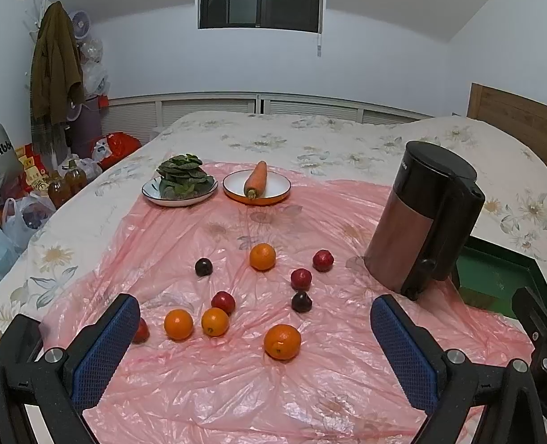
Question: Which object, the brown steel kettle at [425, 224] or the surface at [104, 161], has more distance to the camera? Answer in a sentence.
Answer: Of the brown steel kettle at [425, 224] and the surface at [104, 161], the more distant from the viewpoint is the surface at [104, 161].

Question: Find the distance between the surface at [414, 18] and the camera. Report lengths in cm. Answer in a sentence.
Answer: The estimated depth of the surface at [414, 18] from the camera is 153.0 cm.

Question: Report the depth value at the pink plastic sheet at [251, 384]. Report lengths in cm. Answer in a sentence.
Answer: The pink plastic sheet at [251, 384] has a depth from the camera of 26.4 cm.

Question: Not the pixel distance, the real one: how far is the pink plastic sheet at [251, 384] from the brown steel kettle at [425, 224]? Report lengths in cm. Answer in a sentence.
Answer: Measured point to point, the pink plastic sheet at [251, 384] and the brown steel kettle at [425, 224] are 32.1 cm apart.

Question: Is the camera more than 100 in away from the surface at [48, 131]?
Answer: no

